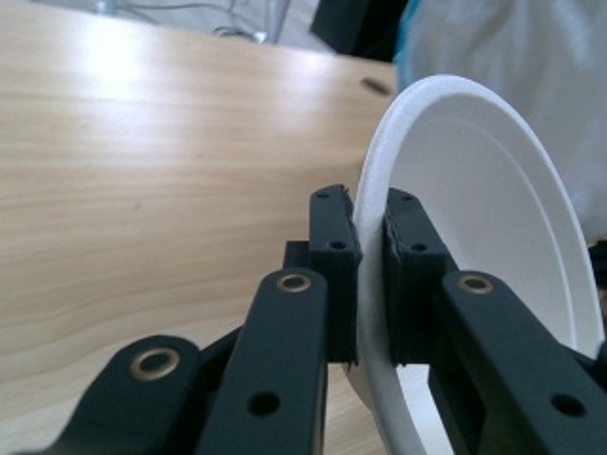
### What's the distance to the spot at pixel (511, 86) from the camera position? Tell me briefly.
Around 238 mm.

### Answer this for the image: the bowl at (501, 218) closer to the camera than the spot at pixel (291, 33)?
yep

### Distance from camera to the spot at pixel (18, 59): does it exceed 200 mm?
yep

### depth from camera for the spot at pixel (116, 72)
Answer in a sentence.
It's 376 mm away.

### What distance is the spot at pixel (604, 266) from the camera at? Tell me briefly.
Maybe 317 mm.

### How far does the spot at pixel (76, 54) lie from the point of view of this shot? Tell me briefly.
Approximately 376 mm.

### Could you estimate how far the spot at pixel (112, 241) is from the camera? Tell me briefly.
249 mm.

